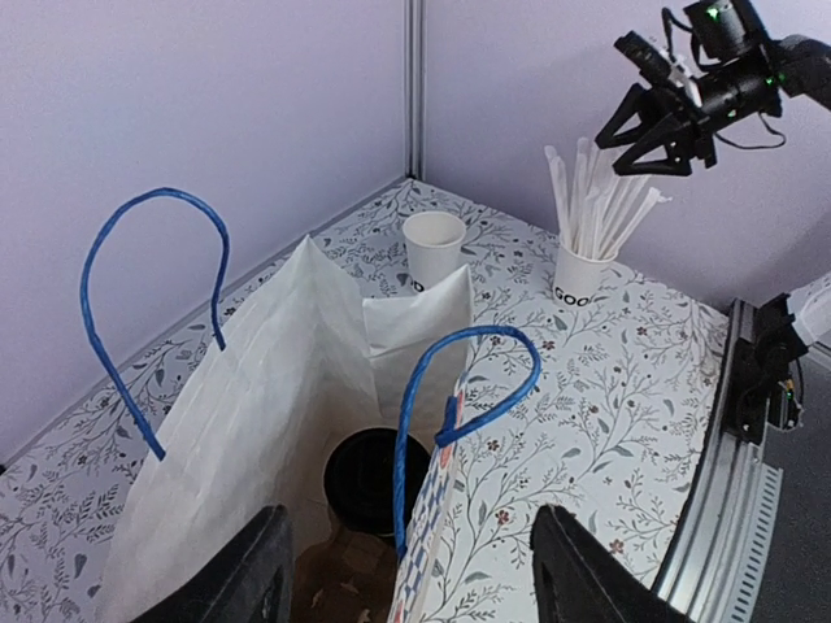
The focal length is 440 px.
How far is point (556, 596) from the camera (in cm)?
7.8
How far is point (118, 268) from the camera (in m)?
0.51
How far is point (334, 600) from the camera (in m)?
0.35
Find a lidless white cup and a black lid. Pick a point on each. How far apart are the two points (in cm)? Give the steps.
Lidless white cup: at (425, 226), depth ≈ 63.9 cm
Black lid: at (359, 467), depth ≈ 33.3 cm
Gap across the image ≈ 25.1 cm
Depth gap = 63.9 − 33.3 = 30.6 cm
Straight-line distance = √(gap across the image² + depth gap²) = √(25.1² + 30.6²) = 39.6 cm
